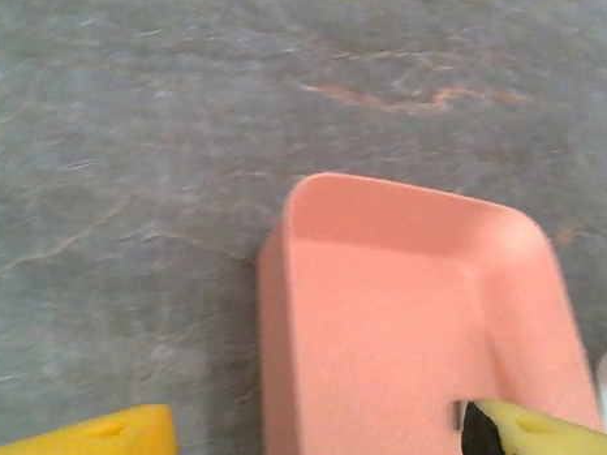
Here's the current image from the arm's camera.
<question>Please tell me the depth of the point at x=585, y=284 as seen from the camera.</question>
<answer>The distance between the lens and the point at x=585, y=284 is 300 millimeters.</answer>
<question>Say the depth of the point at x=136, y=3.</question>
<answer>The estimated depth of the point at x=136, y=3 from the camera is 235 millimeters.</answer>
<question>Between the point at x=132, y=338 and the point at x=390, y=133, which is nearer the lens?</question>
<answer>Comparing the point at x=390, y=133 and the point at x=132, y=338, the smaller distance from the camera belongs to the point at x=132, y=338.</answer>
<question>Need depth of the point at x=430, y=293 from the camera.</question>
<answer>The range from the camera to the point at x=430, y=293 is 240 millimeters.</answer>
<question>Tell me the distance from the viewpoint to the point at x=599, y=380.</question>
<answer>In this image, the depth of the point at x=599, y=380 is roughly 267 millimeters.</answer>
